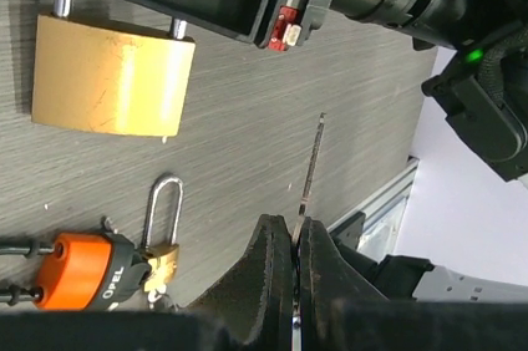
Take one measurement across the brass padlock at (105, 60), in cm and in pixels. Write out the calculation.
Physical span ≈ 6.7 cm
Edges: (36, 46), (188, 77)
Span in the image = √((188 - 36)² + (77 - 46)²) = 155 px
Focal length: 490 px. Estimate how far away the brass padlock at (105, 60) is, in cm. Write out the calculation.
Depth = focal length × physical span / span in the image = 490 × 6.7 / 155 = 21.2 cm
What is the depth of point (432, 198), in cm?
85.4
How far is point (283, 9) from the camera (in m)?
0.186
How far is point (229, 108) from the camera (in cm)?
34.8
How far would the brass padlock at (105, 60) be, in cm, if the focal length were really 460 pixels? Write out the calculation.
Depth = focal length × physical span / span in the image = 460 × 6.7 / 155 = 19.9 cm
